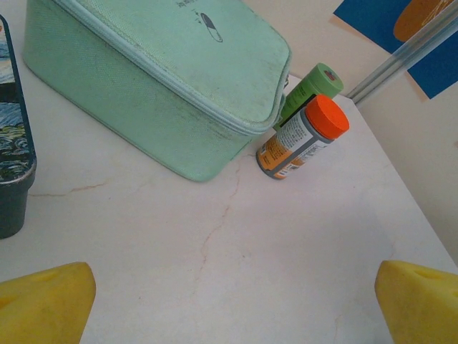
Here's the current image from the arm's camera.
Tell me the gap between the fingertips and the blue tin at (11, 165).
approx. 12.0 centimeters

Where does the mint case at (158, 79) sit laterally compared with the fingertips?
left 5.8 centimeters

How far apart are the fingertips and the orange-capped bottle at (300, 140)?
approx. 24.8 centimeters

